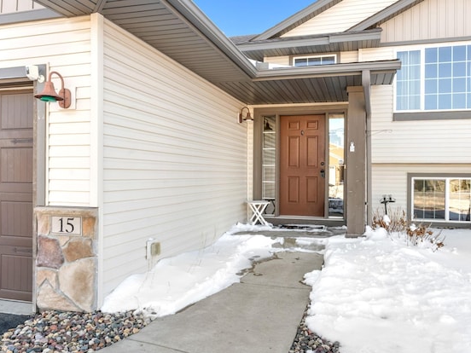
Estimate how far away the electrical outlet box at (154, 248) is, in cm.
358.4
